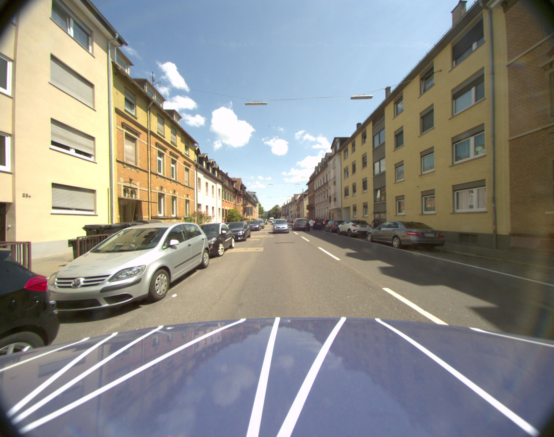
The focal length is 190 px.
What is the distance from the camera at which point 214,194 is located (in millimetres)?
28870

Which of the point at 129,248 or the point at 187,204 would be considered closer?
the point at 129,248

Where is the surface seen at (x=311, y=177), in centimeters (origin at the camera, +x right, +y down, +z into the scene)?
(958, -1246, 5602)

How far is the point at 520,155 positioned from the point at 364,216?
47.8ft

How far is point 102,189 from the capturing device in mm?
10506

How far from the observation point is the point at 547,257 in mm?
7334

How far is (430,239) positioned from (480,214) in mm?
3449

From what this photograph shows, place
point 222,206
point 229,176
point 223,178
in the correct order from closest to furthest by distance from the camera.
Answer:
point 222,206 → point 223,178 → point 229,176

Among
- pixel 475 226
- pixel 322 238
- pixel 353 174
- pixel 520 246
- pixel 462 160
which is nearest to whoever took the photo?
pixel 520 246

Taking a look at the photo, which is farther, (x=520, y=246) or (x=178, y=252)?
(x=520, y=246)

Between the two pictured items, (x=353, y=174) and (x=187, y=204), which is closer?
(x=187, y=204)

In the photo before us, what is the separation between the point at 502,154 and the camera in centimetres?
875

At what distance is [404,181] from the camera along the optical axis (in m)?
15.6

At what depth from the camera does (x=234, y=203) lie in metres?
42.1

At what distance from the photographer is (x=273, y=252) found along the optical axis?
9840 millimetres

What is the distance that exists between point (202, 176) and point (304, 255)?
19.7 metres

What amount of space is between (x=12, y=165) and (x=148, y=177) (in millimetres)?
7169

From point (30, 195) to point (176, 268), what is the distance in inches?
311

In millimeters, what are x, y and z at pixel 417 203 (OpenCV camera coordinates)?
(10030, -1214, 13992)

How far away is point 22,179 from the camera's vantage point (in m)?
7.22

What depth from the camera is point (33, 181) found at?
753 cm

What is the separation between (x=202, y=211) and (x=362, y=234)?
609 inches

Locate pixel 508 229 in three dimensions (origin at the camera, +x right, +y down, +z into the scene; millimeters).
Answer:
(10142, 377, 8556)
